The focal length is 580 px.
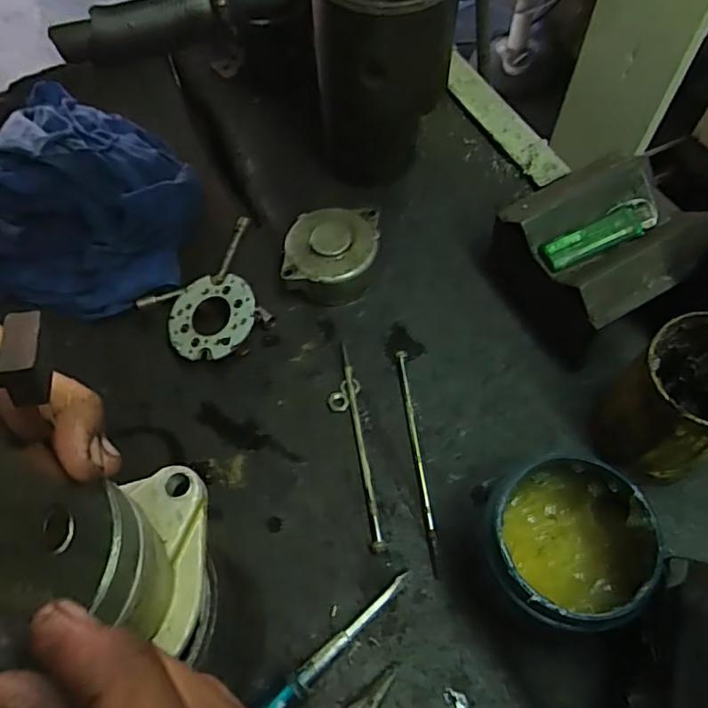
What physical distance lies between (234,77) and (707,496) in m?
0.62

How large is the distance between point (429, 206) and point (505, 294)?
11.4cm

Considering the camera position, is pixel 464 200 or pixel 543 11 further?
pixel 543 11

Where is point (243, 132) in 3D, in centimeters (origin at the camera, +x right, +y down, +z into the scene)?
(-11.6, -23.3, 60.9)

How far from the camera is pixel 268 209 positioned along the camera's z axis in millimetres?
564

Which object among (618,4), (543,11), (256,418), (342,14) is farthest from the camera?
(543,11)

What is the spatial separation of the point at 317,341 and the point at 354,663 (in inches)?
9.38

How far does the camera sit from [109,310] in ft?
1.67

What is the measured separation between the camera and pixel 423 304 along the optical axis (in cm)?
49.5

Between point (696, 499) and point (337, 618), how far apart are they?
266 millimetres

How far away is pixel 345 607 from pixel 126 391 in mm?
242

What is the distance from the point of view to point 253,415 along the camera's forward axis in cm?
45.4

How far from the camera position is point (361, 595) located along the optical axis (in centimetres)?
38.7

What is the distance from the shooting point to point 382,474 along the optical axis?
16.79 inches

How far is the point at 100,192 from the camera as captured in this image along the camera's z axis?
1.693 ft

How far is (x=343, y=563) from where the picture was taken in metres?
0.40

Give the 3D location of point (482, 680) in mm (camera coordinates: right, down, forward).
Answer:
(81, 205, 364)

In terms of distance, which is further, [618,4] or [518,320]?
[618,4]

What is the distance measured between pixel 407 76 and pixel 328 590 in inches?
13.07

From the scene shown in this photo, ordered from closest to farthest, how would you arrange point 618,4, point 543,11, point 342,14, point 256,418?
point 342,14, point 256,418, point 618,4, point 543,11

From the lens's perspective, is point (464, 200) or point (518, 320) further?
point (464, 200)

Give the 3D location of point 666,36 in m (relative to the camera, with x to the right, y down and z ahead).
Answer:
(0.297, -0.302, 0.550)

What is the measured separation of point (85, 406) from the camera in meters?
0.19
